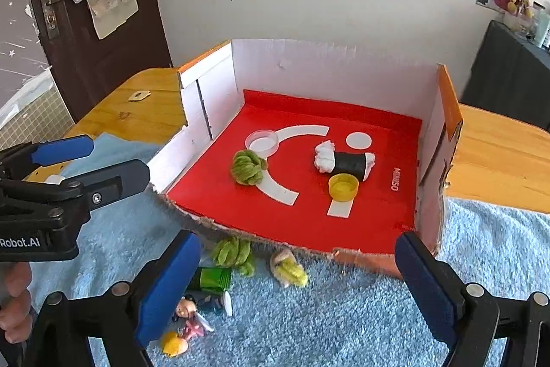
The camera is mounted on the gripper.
Q1. can you tell me if the yellow-green fuzzy toy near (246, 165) is down or up from the blue fluffy towel near (335, 360) in the picture?
[A] up [B] down
A1. A

Q2. Is the yellow plastic lid narrower than a width of 7 centimetres?
[A] Yes [B] No
A2. A

Q3. I need the image direction: is the yellow plastic lid up or down from the blue fluffy towel near (335, 360) in this shot?
[A] up [B] down
A3. A

Q4. The blue fluffy towel near (335, 360) is staying where it is; to get the yellow-green fuzzy toy there, must it go farther from the camera or closer to it?
[A] closer [B] farther
A4. A

Q5. I'm curious, is the yellow-green fuzzy toy wider than 7 centimetres?
[A] No [B] Yes
A5. A

